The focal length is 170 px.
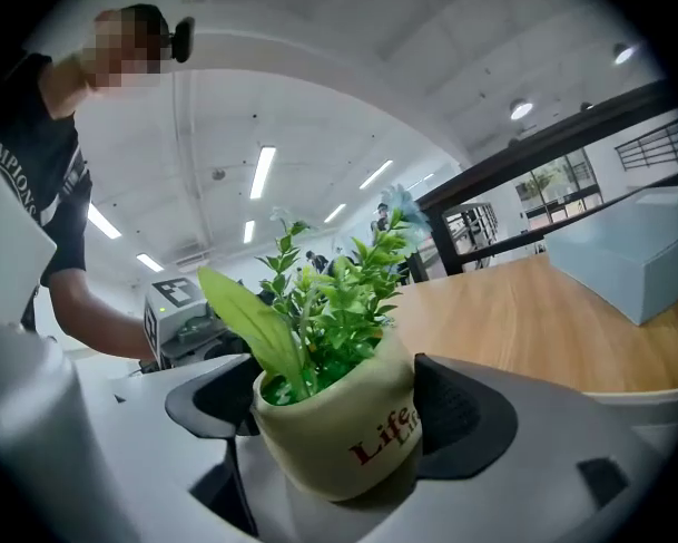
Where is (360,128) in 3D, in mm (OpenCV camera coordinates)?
(489, -3220, 3148)

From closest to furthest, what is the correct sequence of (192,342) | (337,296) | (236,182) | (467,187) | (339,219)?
(337,296), (192,342), (467,187), (236,182), (339,219)

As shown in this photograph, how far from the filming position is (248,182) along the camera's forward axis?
340.5cm

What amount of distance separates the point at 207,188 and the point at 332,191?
3.995 meters

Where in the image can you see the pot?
[340, 433]

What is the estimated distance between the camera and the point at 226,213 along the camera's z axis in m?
4.005

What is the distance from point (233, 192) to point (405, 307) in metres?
4.499

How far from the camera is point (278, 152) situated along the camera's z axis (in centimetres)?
296.8

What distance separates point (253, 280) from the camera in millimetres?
5157

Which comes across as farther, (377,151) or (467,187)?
(377,151)

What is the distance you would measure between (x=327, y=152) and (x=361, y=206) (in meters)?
2.449

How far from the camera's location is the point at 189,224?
334.9 centimetres

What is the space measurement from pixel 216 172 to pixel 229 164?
1118mm

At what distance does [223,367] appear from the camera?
6.2cm

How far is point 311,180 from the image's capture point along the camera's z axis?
450.2cm

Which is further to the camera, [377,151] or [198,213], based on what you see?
[377,151]

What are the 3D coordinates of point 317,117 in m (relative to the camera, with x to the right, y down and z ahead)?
(-0.377, -2.850, 2.485)

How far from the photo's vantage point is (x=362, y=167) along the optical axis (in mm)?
4783
